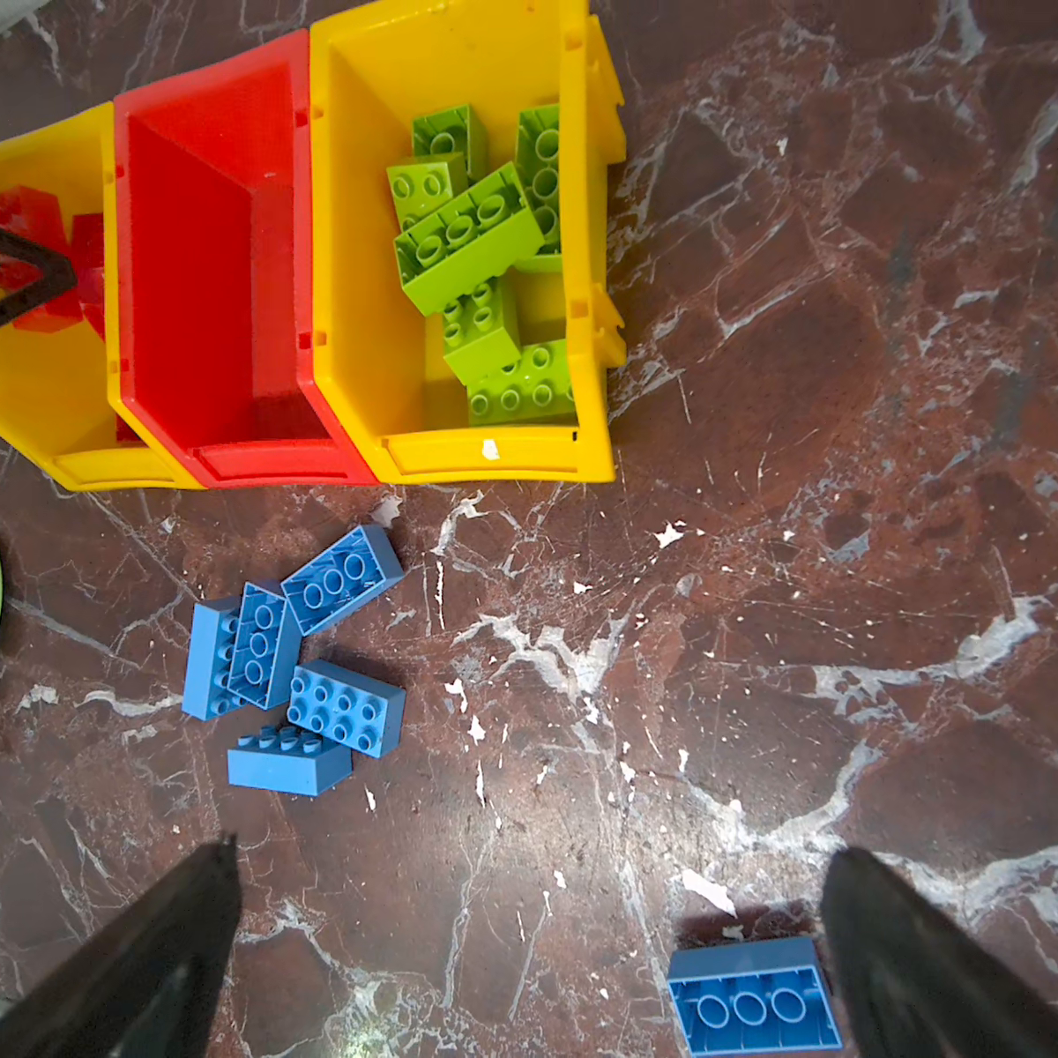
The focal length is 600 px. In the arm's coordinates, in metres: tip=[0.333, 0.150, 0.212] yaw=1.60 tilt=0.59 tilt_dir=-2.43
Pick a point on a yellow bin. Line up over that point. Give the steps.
Yellow bin: at (406, 60)
Spot straight below the gripper: (683, 639)
Offset right in the image ≈ -0.107 m
Offset up in the image ≈ 0.239 m
Image right, in the arm's axes = (cos(yaw), sin(yaw)) = (cos(1.60), sin(1.60)) = (-0.029, 1.000)
Image up, in the arm's axes = (-sin(yaw), cos(yaw)) = (-1.000, -0.029)
Move = offset right · image right + offset up · image up = -0.107 · (-0.029, 1.000) + 0.239 · (-1.000, -0.029) = (-0.236, -0.114) m
Goal = tip + move = (0.333, 0.150) + (-0.236, -0.114) = (0.097, 0.036) m
Length of the move = √((-0.236)² + (-0.114)²) = 0.262 m
Lined up to begin with (within 0.02 m)? 0.262 ≥ 0.02, so no
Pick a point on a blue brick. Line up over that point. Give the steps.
Blue brick: at (346, 707)
Spot straight below the gripper: (683, 639)
Offset right in the image ≈ -0.175 m
Offset up in the image ≈ -0.041 m
Image right, in the arm's axes = (cos(yaw), sin(yaw)) = (cos(1.60), sin(1.60)) = (-0.029, 1.000)
Image up, in the arm's axes = (-sin(yaw), cos(yaw)) = (-1.000, -0.029)
Move = offset right · image right + offset up · image up = -0.175 · (-0.029, 1.000) + (-0.041) · (-1.000, -0.029) = (0.046, -0.174) m
Goal = tip + move = (0.333, 0.150) + (0.046, -0.174) = (0.379, -0.024) m
Length of the move = √(0.046² + (-0.174)²) = 0.180 m
Lined up to begin with (within 0.02 m)? 0.180 ≥ 0.02, so no
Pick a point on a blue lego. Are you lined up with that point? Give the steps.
Blue lego: at (353, 570)
Spot straight below the gripper: (683, 639)
Offset right in the image ≈ -0.172 m
Offset up in the image ≈ 0.029 m
Image right, in the arm's axes = (cos(yaw), sin(yaw)) = (cos(1.60), sin(1.60)) = (-0.029, 1.000)
Image up, in the arm's axes = (-sin(yaw), cos(yaw)) = (-1.000, -0.029)
Move = offset right · image right + offset up · image up = -0.172 · (-0.029, 1.000) + 0.029 · (-1.000, -0.029) = (-0.024, -0.173) m
Goal = tip + move = (0.333, 0.150) + (-0.024, -0.173) = (0.309, -0.023) m
Length of the move = √((-0.024)² + (-0.173)²) = 0.175 m
Lined up (within 0.02 m)? 0.175 ≥ 0.02, so no
